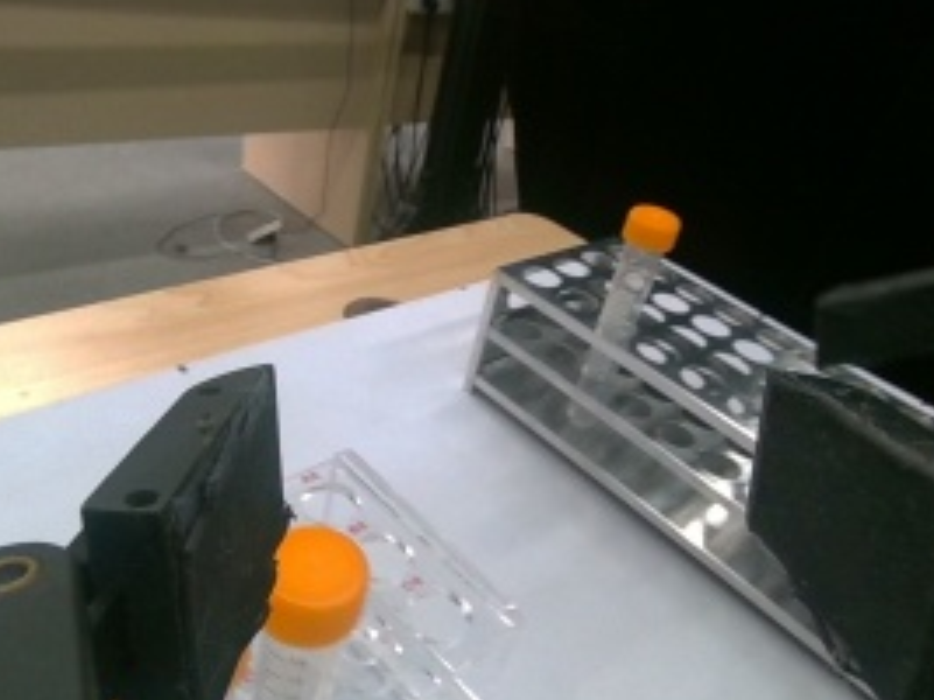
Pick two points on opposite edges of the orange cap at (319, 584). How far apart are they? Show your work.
Physical size: about 2.1 cm
Edge pixels: (311, 644), (327, 530)
Size in the image = sqrt((327 - 311)^2 + (644 - 530)^2) = 115 px
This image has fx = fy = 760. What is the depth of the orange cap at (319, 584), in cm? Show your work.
Distance from the camera = focal length * physical size / size in the image = 760 * 2.1 / 115 = 13.9 cm
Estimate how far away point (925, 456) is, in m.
0.075
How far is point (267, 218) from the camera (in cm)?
209.5
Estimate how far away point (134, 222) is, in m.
1.954
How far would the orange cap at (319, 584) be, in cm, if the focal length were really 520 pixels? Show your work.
Distance from the camera = focal length * physical size / size in the image = 520 * 2.1 / 115 = 9.5 cm
